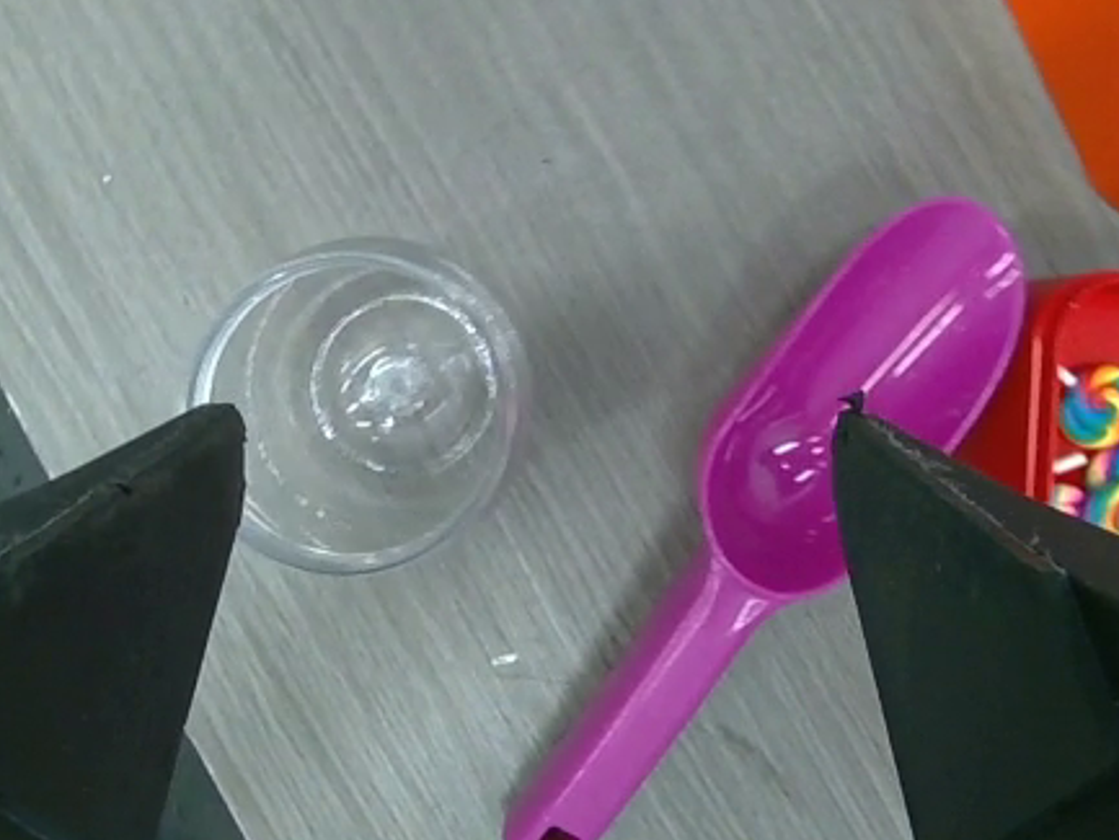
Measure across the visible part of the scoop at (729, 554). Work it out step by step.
True size ≈ 22.2 cm
Endpoints: (510, 812), (1004, 231)
Size in pixels = sqrt((1004 - 510)^2 + (812 - 231)^2) = 763 px
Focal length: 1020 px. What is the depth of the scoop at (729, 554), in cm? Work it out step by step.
Distance = focal length * true size / size in pixels = 1020 * 22.2 / 763 = 29.7 cm
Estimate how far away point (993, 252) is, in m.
0.28
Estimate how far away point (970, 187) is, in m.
0.33
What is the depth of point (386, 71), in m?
0.32
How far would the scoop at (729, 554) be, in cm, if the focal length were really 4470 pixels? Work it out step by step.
Distance = focal length * true size / size in pixels = 4470 * 22.2 / 763 = 130.1 cm
